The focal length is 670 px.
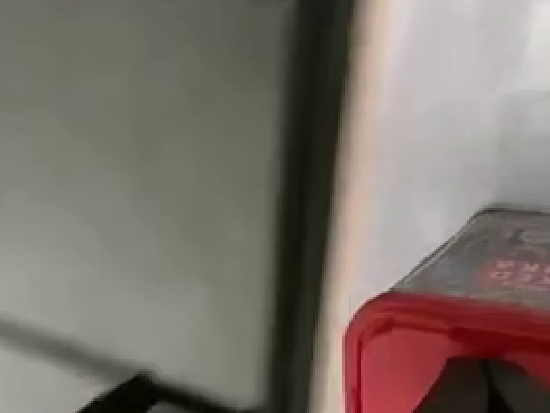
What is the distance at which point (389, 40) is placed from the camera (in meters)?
0.179

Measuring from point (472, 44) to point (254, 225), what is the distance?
103.0 centimetres

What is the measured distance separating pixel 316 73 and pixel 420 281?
9.0 centimetres

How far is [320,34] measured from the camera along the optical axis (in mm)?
188

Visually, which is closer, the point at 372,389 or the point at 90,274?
the point at 372,389

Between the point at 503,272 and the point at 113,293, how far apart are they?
1352mm

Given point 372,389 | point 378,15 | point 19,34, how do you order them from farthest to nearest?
point 19,34 > point 378,15 > point 372,389

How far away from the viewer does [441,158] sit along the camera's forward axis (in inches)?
7.02

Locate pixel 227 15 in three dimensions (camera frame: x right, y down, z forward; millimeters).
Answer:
(-65, -295, 1121)

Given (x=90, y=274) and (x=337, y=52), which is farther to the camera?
(x=90, y=274)

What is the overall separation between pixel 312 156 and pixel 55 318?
1.419m

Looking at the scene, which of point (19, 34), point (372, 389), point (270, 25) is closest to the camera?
point (372, 389)

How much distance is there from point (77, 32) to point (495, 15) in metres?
1.218

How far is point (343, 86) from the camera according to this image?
189 mm

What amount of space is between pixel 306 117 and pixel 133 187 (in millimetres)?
1149

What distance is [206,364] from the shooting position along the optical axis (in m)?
1.330

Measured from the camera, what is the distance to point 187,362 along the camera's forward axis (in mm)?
1357

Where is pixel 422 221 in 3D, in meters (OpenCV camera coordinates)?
(0.041, 0.004, 0.185)

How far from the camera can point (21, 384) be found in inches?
64.45

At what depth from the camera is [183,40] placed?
46.46 inches

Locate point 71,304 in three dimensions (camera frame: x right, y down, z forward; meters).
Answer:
(-0.402, 0.203, 1.483)

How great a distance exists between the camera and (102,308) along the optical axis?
144.2 centimetres

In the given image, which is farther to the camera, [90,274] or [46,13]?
[90,274]
